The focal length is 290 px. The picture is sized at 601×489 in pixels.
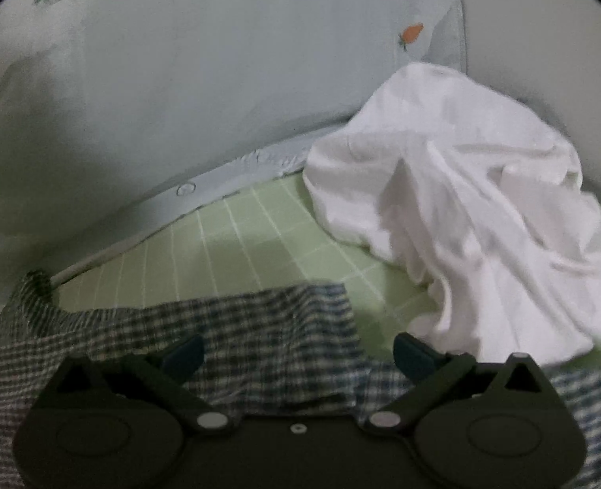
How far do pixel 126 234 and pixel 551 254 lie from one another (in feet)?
1.461

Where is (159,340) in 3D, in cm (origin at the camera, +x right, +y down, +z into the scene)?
(-10.7, 7.1, 19.6)

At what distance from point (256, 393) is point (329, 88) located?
381 millimetres

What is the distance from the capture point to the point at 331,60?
13.52 inches

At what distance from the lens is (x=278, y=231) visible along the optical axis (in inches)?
11.74

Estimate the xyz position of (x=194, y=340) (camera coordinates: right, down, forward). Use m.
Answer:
(-0.045, 0.041, 0.115)

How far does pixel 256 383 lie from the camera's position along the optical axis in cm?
15.6

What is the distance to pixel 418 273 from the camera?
197 millimetres

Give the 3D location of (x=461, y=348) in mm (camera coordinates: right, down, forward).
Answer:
(81, 51, 124)

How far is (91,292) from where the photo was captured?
11.33 inches

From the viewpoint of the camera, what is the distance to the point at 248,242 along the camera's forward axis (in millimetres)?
294

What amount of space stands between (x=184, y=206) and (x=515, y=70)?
549 mm

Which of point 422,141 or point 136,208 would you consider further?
point 136,208

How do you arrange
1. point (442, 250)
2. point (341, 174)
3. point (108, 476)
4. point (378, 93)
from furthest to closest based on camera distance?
point (378, 93)
point (341, 174)
point (442, 250)
point (108, 476)

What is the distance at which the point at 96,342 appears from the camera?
200mm

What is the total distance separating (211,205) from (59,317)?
245 millimetres

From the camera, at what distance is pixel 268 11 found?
0.268 m

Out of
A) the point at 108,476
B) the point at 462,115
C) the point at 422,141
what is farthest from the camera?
the point at 462,115

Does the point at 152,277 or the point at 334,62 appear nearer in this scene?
the point at 152,277

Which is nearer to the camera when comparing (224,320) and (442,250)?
(442,250)

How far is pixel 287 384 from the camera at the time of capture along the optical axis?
0.495 ft

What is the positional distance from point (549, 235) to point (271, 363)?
201 mm

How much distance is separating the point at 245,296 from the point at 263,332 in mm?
43
